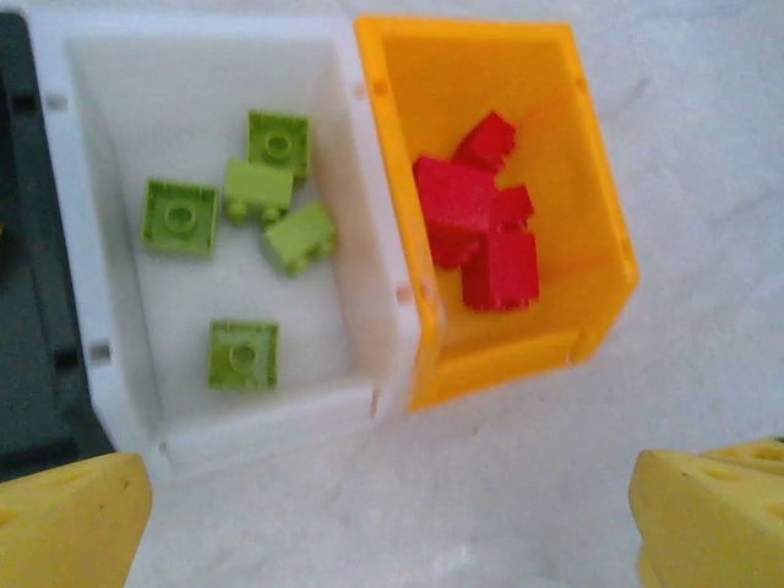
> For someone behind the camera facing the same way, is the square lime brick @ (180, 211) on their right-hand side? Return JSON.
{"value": "no"}
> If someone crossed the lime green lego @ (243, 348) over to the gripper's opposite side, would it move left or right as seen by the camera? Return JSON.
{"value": "right"}
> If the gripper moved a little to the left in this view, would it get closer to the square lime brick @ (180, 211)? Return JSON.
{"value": "yes"}
